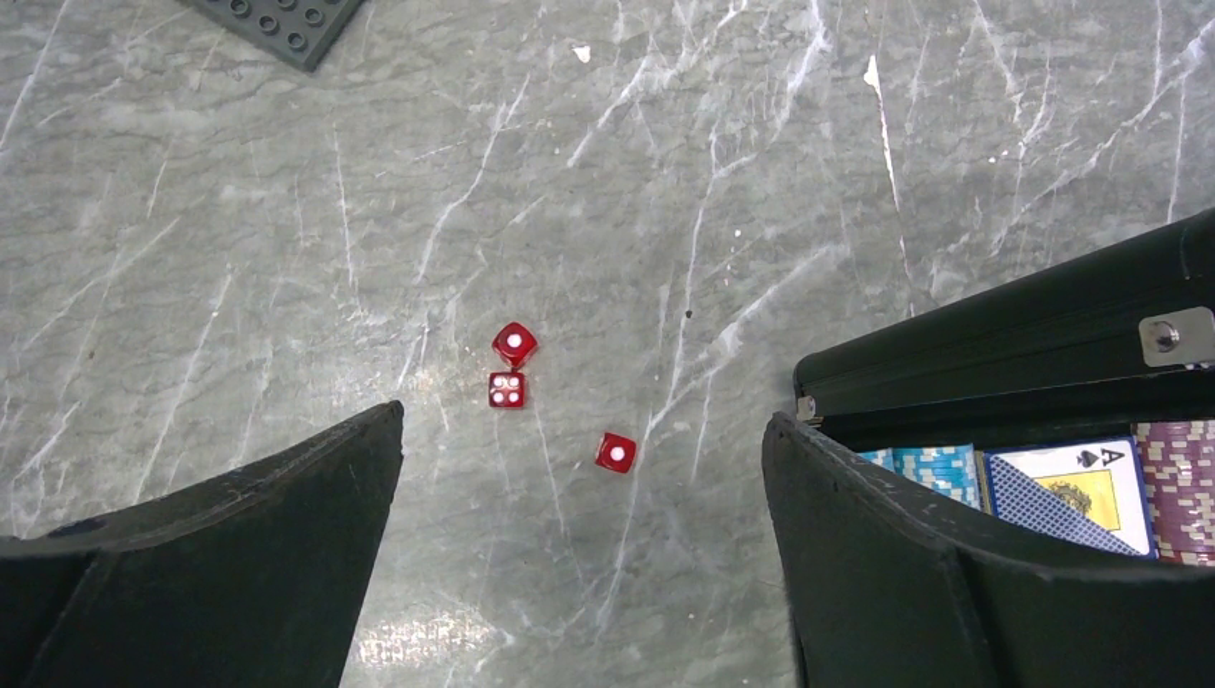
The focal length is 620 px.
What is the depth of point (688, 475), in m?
0.331
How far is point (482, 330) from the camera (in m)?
0.326
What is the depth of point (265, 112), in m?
0.326
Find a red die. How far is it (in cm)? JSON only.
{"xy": [618, 447], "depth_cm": 31.0}
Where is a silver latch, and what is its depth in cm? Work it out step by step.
Pixel: (1175, 333)
Edge pixels: (1176, 311), (1178, 364)
Size in pixels = sqrt((1178 - 1176)^2 + (364 - 311)^2) = 53 px
Actual size: about 1.0 cm
Distance = focal length * actual size / size in pixels = 620 * 1.0 / 53 = 11.7 cm
